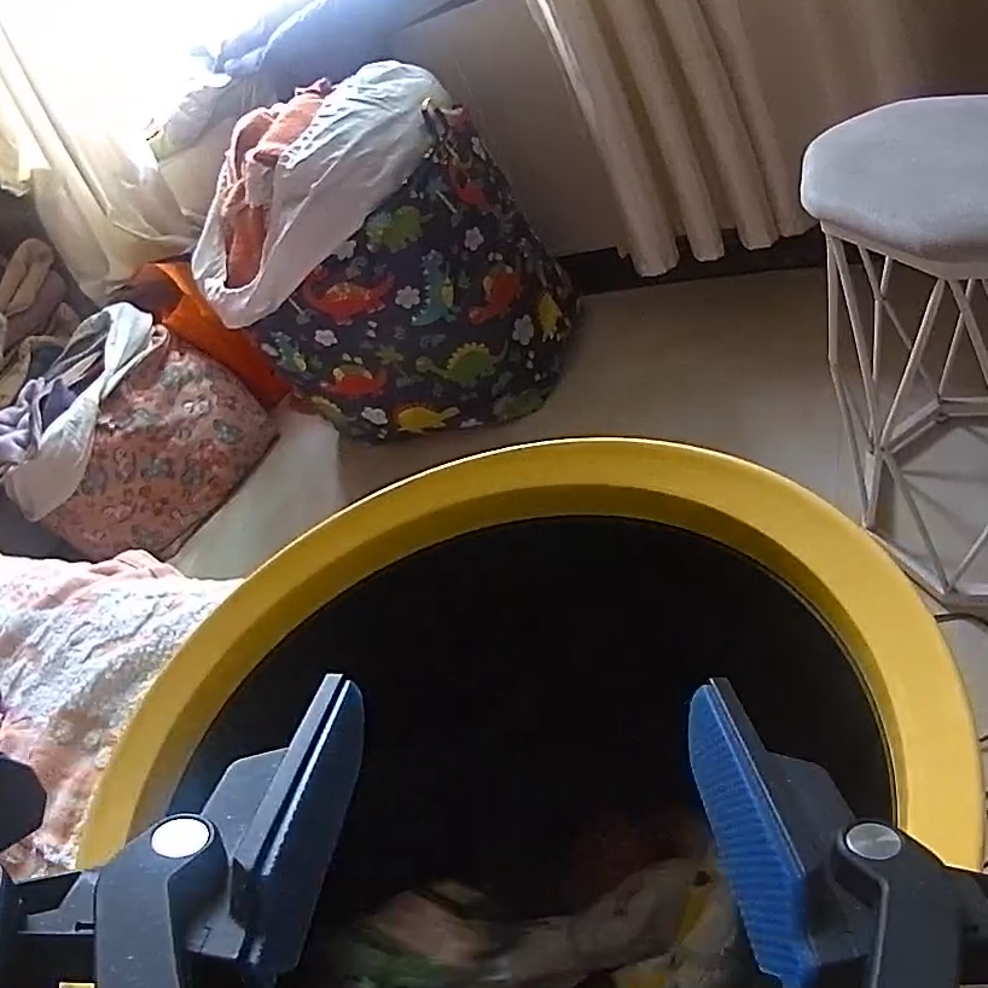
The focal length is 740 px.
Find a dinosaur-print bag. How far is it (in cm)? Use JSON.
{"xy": [441, 309], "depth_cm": 109.5}
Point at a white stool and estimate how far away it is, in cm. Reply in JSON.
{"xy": [964, 195], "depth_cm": 44.3}
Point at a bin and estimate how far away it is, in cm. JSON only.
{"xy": [528, 615], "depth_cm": 28.7}
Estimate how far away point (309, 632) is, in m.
0.28
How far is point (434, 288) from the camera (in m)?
1.07
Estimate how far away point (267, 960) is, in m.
0.07
